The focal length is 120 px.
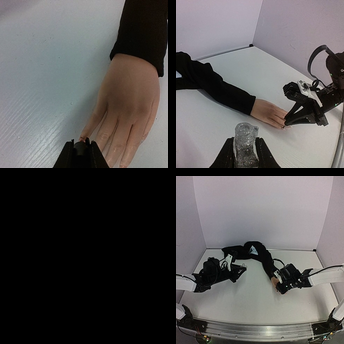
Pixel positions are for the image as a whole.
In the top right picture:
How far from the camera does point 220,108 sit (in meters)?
0.355

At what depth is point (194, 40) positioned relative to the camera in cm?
49.3

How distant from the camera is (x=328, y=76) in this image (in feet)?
2.068

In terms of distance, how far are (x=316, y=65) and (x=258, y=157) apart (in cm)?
69.3

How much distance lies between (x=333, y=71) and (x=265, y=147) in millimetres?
198

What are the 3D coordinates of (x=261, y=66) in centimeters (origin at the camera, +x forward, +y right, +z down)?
(62.7, 0.9, -9.3)

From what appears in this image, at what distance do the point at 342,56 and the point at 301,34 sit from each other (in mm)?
518

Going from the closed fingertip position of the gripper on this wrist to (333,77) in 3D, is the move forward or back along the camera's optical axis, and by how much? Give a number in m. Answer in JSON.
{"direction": "forward", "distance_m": 0.114}

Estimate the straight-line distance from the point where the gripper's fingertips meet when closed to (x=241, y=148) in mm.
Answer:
21

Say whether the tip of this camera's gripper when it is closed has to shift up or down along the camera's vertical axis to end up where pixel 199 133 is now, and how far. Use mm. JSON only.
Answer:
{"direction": "down", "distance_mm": 83}

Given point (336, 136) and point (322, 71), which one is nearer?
point (336, 136)

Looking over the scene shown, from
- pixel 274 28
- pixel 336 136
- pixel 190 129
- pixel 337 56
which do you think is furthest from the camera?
pixel 274 28

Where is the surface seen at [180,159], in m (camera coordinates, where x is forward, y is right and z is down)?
(0.199, -0.181, 0.182)

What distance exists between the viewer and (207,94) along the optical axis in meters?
0.382

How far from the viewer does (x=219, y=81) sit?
360mm

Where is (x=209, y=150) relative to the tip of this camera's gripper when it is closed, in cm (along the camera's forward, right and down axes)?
(15.0, -11.1, 11.6)

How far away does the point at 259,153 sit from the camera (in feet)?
0.239

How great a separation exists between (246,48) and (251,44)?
0.139 meters

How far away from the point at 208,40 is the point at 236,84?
30.4 centimetres

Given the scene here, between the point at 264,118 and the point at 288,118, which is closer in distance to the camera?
the point at 288,118

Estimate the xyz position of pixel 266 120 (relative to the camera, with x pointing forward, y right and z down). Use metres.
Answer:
(0.346, 0.022, 0.108)

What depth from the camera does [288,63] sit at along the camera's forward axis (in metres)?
0.773

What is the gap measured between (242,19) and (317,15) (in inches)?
17.77

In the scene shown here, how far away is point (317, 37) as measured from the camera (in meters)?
0.596

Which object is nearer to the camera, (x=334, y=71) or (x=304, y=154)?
(x=334, y=71)

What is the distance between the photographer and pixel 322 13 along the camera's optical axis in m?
0.519

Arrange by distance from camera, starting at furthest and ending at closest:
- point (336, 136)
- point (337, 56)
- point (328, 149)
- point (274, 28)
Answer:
1. point (274, 28)
2. point (336, 136)
3. point (328, 149)
4. point (337, 56)
